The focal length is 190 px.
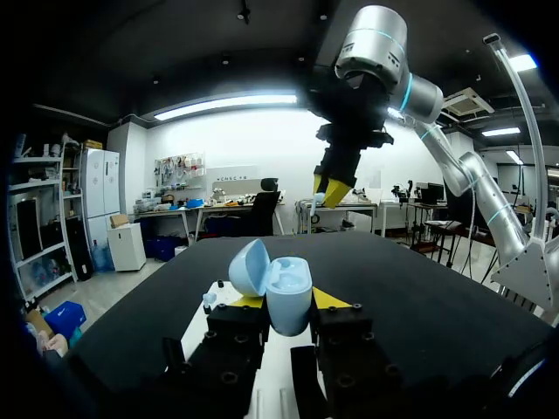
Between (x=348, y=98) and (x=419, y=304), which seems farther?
(x=419, y=304)

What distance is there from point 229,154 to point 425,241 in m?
3.734

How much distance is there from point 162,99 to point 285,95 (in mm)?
2221

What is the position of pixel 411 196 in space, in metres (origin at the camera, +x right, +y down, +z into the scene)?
(2.161, -0.417, 2.819)

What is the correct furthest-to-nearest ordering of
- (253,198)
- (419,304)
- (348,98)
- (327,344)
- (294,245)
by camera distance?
(253,198), (294,245), (419,304), (348,98), (327,344)

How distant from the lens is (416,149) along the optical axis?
308.6cm

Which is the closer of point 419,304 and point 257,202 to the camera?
point 419,304

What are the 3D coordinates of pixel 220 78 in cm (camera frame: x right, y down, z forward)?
(-114.3, -226.0, 212.6)

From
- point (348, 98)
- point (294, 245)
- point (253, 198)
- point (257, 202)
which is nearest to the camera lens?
point (348, 98)

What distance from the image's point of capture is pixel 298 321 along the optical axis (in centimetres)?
9.4

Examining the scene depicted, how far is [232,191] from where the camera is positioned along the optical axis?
293.5 centimetres

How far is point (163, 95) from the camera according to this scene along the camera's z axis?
6.748ft

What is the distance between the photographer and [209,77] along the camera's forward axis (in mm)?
2040

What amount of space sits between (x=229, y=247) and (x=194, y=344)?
16.61 inches

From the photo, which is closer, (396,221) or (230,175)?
(230,175)

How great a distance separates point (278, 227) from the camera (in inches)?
116.41

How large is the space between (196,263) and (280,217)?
2.647 meters

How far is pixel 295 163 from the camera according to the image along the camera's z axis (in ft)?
9.839

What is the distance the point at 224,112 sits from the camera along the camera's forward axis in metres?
2.812

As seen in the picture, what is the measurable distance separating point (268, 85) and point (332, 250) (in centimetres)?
307.9

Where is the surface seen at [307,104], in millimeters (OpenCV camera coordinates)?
(17, -133, 182)

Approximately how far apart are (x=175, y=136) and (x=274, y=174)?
214.5 centimetres

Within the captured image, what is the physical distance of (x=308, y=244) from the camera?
0.576 meters
